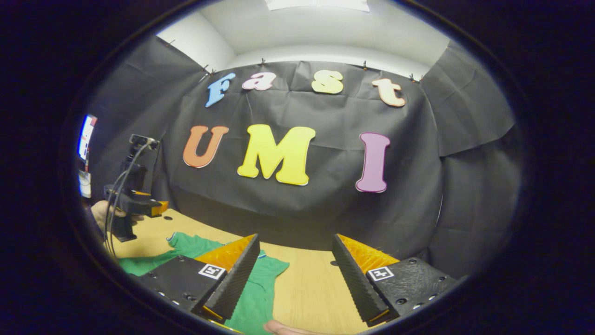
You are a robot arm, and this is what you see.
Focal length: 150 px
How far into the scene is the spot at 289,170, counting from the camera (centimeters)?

65.4

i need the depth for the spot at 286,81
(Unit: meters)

0.681

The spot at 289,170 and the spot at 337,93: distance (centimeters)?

52.5

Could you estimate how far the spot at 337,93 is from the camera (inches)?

25.5

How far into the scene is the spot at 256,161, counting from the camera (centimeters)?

67.3

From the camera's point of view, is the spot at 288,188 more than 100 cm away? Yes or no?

no

